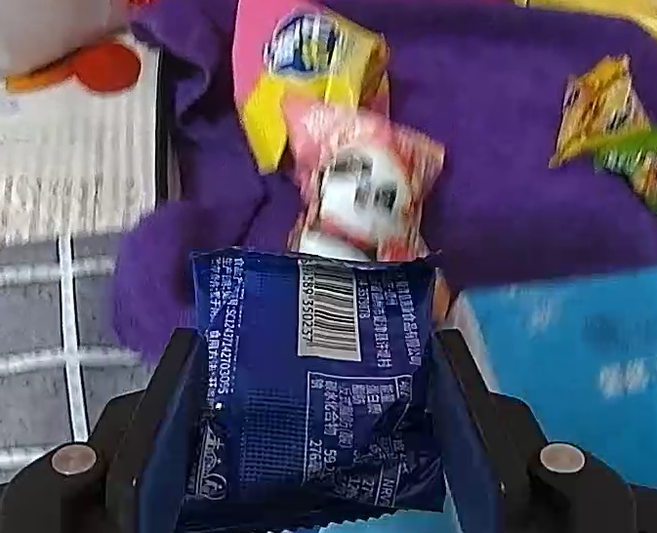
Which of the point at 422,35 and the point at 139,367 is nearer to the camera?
the point at 139,367

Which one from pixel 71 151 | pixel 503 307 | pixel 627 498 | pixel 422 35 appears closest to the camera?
pixel 627 498

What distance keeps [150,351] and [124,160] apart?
111mm

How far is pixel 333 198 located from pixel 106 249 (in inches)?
4.17

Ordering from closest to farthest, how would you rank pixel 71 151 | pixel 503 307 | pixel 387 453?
pixel 387 453 → pixel 503 307 → pixel 71 151

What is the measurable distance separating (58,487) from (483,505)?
57 millimetres

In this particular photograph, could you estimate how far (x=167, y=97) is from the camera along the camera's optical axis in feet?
0.880

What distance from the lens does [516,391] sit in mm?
182

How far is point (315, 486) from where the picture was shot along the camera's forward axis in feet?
0.336

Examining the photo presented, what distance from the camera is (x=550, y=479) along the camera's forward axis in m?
0.073

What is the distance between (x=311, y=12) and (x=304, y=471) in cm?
21.1

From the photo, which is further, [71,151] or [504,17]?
[504,17]

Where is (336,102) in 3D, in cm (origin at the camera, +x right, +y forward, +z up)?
(0.3, 23.7, 6.6)

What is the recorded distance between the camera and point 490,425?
0.281 ft

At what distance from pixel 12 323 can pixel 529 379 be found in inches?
7.67

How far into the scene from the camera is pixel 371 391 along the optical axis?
0.348 ft

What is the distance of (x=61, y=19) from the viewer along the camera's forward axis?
287mm

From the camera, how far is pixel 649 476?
17.3 centimetres

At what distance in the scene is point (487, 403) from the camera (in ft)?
0.297

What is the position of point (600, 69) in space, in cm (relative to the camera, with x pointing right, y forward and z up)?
(15.0, 29.1, 10.3)

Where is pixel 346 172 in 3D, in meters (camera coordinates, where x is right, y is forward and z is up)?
(0.006, 0.203, 0.032)

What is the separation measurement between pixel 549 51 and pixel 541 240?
0.524 feet

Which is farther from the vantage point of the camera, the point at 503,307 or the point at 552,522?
the point at 503,307
